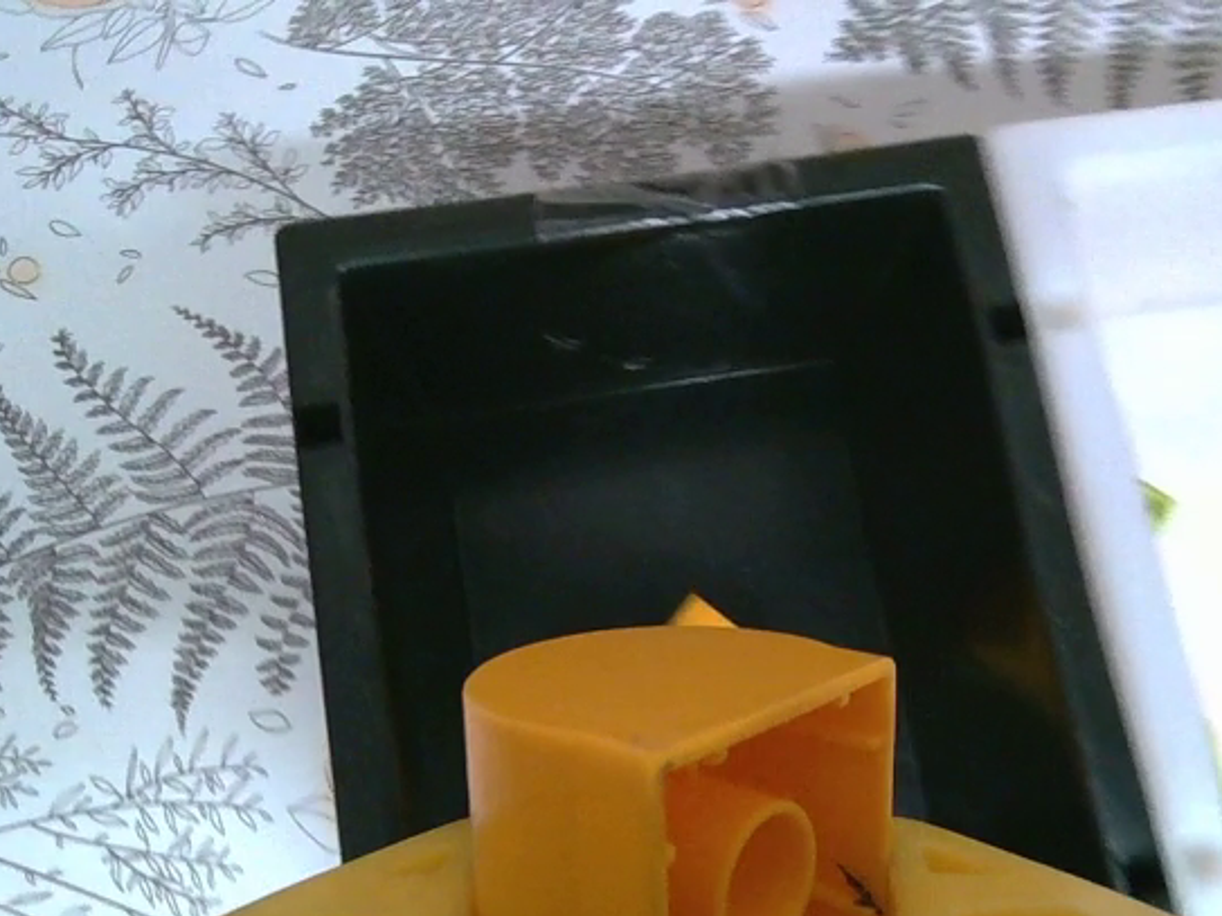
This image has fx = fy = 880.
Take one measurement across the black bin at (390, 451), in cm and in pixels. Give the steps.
Physical size ≈ 11.6 cm
Edge pixels: (318, 618), (1065, 521)
Apparent size = √((1065 − 318)² + (618 − 521)²) = 753 px
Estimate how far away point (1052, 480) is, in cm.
13.9
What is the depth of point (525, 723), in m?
0.07
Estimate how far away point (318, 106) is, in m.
0.23
